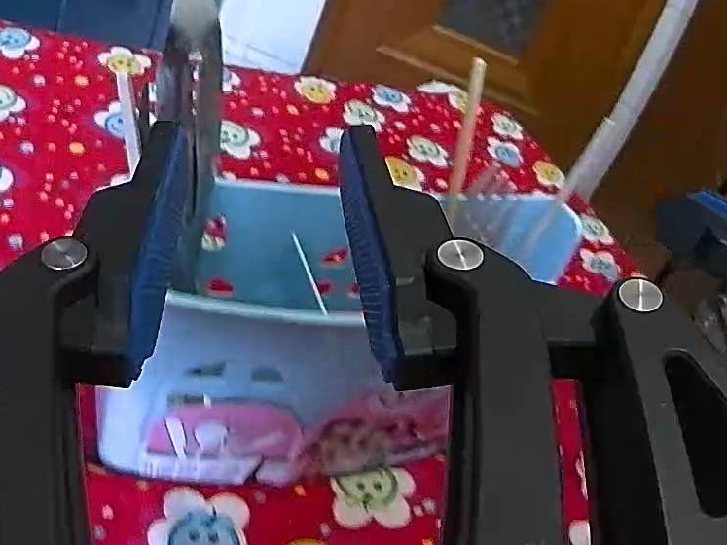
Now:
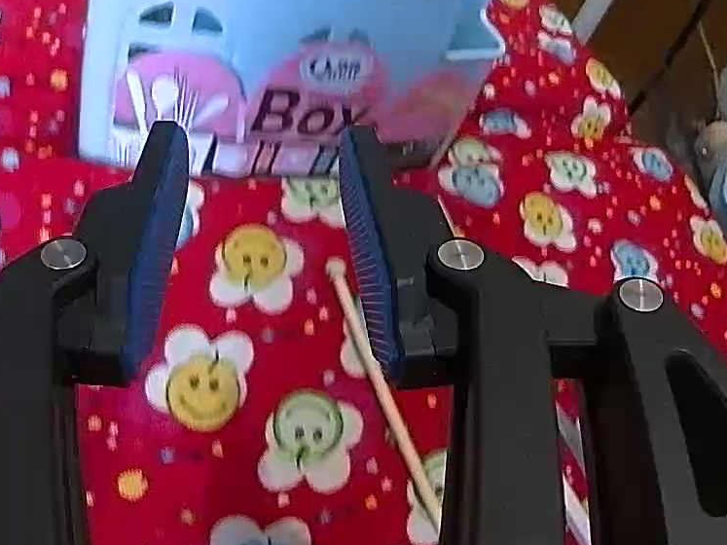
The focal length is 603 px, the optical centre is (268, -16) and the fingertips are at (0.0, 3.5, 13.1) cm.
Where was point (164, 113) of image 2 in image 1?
[207, 447]
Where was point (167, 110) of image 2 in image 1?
[211, 445]
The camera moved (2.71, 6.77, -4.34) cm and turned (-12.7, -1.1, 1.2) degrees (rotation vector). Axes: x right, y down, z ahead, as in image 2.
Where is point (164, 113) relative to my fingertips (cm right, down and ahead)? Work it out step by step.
Match in image 1: (207, 447)
Lens distortion: too large to triangulate
Depth by eye ≈ 23.5 cm
Right of the camera ≈ -4.2 cm
Down from the camera ≈ 5.2 cm
From the fingertips = (right, down, depth) - fingertips = (-4.2, 5.2, 23.5) - (0.0, 3.5, 13.1) = (-4.2, 1.7, 10.4) cm
Between the fingers? no
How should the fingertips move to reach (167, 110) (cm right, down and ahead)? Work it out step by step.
Match in image 1: (211, 445)
Lens distortion: too large to triangulate
Depth by eye ≈ 23.5 cm
Right of the camera = (x - centre x) × depth / focal length = (167 - 268) × 23.5 / 603 = -3.9 cm
Down from the camera = (y - centre y) × depth / focal length = (110 - (-16)) × 23.5 / 603 = 4.9 cm
From the fingertips = (right, down, depth) - fingertips = (-3.9, 4.9, 23.5) - (0.0, 3.5, 13.1) = (-3.9, 1.4, 10.4) cm
Between the fingers? no
